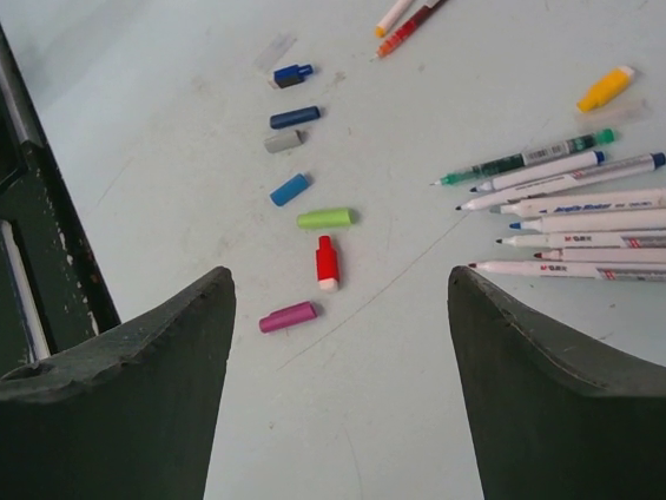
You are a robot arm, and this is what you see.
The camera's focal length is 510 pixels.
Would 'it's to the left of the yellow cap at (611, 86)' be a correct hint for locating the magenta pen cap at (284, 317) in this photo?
yes
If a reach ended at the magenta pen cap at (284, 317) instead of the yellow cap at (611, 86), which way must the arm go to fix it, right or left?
right
